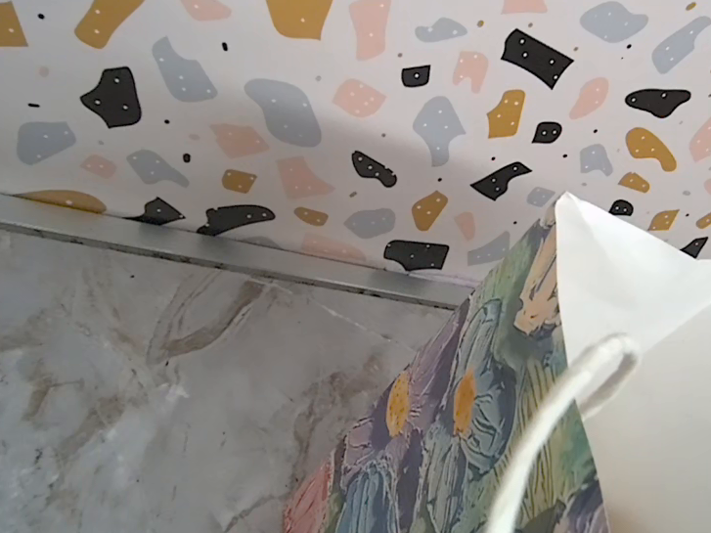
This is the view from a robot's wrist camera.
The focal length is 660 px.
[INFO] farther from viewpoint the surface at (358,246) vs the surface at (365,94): The surface at (358,246)
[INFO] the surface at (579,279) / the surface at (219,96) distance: 28.4 centimeters
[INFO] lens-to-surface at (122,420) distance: 39.2 centimeters
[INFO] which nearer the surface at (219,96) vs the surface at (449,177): The surface at (219,96)
